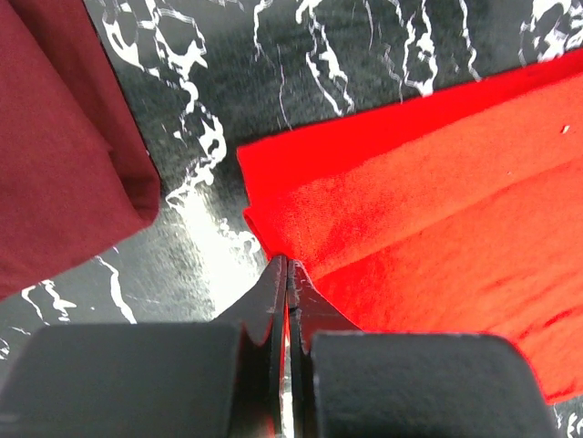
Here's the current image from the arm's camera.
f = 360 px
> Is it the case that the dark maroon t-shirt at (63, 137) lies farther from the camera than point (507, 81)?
Nope
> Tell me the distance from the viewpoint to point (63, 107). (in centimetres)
Approx. 17.8 centimetres
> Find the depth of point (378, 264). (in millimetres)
Approx. 270 millimetres
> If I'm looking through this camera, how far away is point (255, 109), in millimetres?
Approx. 229 millimetres
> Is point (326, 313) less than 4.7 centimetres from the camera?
Nope
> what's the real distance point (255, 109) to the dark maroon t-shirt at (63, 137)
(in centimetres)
Approx. 11.0 centimetres
